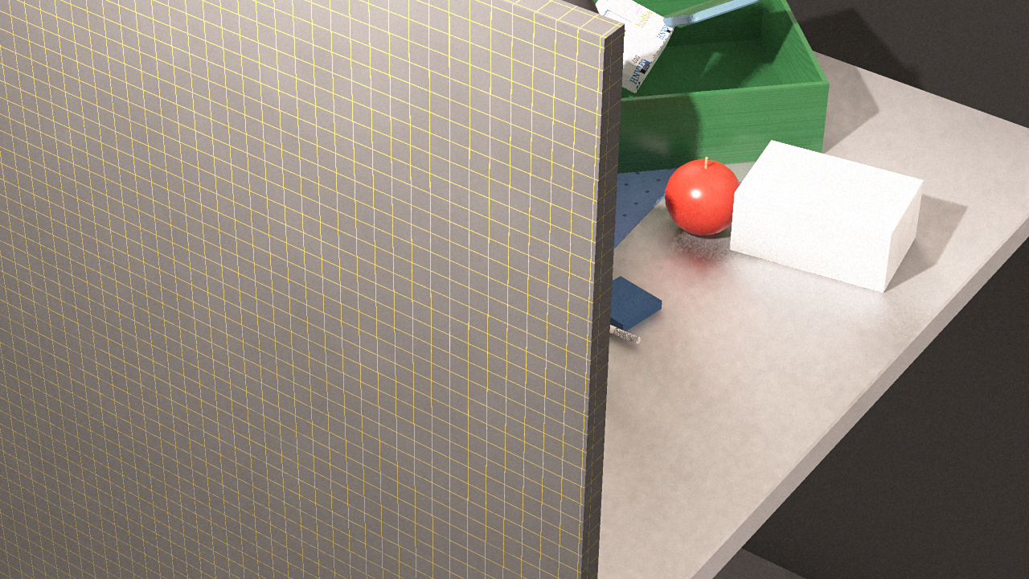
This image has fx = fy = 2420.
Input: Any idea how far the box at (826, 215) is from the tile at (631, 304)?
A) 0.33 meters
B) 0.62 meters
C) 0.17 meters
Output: C
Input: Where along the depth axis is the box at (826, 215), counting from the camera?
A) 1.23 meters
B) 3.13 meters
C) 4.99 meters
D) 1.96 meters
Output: D
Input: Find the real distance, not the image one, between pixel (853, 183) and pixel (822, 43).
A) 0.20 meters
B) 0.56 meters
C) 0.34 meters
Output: B
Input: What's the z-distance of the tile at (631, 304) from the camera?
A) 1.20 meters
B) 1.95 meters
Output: B
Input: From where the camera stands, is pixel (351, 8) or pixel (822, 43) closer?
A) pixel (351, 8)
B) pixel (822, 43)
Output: A
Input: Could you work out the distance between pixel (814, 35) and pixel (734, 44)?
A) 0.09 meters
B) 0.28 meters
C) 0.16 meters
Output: B
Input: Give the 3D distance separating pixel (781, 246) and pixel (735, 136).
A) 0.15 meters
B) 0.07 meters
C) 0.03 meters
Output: A
